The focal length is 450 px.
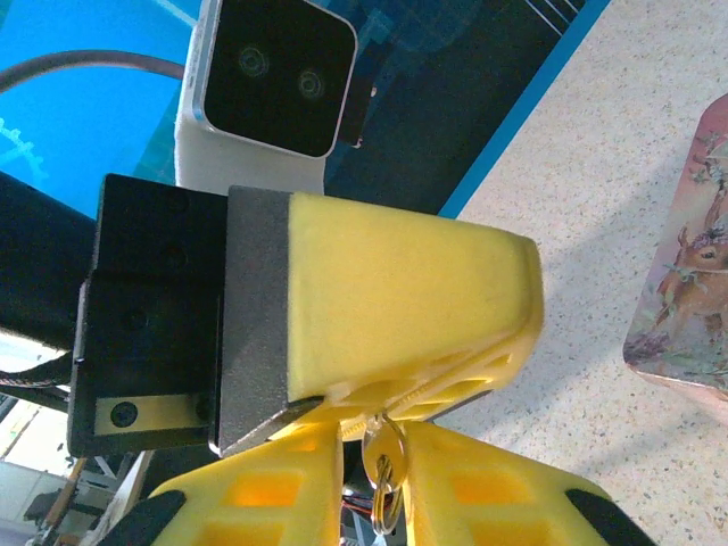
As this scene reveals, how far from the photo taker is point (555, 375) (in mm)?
371

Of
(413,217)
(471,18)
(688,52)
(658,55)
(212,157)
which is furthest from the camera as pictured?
(471,18)

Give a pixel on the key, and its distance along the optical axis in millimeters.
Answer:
(385,469), 88 millimeters

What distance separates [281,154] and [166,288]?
55mm

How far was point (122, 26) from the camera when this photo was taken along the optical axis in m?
0.519

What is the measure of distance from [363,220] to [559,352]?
0.358 m

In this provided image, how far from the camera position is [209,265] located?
4.54 inches

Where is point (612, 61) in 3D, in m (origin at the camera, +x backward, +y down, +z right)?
(-0.509, -0.249, 0.285)

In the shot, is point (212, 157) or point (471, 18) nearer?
point (212, 157)

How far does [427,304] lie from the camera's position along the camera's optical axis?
66mm

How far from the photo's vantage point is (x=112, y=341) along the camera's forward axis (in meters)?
0.103

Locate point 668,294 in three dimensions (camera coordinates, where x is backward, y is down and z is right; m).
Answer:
(-0.231, 0.009, 0.158)

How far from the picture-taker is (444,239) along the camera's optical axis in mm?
67

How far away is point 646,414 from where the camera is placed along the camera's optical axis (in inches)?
11.59

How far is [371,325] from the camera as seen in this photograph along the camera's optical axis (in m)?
0.066

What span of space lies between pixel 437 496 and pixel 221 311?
0.074 m

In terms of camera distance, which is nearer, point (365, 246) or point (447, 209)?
point (365, 246)

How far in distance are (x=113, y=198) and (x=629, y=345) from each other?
245 millimetres
